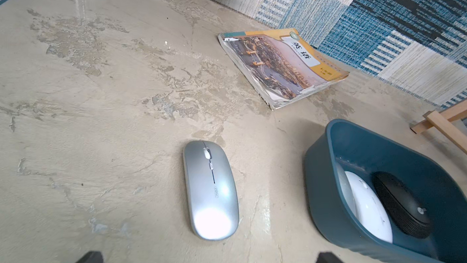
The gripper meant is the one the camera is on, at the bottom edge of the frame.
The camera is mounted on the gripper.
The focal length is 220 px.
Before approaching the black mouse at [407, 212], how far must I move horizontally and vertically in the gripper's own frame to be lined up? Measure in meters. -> The gripper should go 0.278 m right and 0.148 m down.
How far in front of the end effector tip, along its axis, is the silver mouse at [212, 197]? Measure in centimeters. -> Still 11.7 cm.
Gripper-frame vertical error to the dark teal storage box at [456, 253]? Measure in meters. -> You'd move 0.193 m down.
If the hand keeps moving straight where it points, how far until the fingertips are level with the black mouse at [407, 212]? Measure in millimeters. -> 175 mm from the fingertips.
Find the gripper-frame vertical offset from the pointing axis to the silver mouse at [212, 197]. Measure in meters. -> Go 0.070 m down.
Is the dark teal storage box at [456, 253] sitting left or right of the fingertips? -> Hmm, right.
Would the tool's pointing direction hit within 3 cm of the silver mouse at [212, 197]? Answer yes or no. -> no
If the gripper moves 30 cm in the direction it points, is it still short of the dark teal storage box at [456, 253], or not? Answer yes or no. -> no
